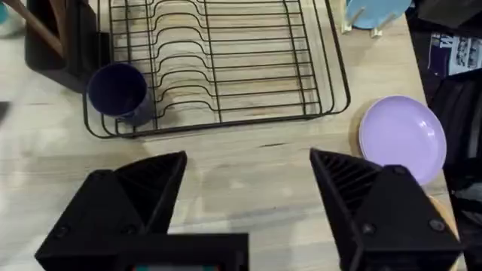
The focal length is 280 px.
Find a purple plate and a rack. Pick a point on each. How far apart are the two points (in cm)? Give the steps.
Purple plate: at (402, 135), depth ≈ 54.2 cm
Rack: at (233, 57), depth ≈ 53.4 cm
Gap across the image ≈ 36.5 cm
Depth gap = 54.2 - 53.4 = 0.8 cm
Straight-line distance = √(gap across the image² + depth gap²) = √(36.5² + 0.8²) = 36.5 cm
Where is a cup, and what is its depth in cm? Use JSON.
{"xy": [119, 95], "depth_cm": 43.6}
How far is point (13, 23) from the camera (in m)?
0.472
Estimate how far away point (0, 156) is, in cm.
44.0
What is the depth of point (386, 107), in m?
0.544
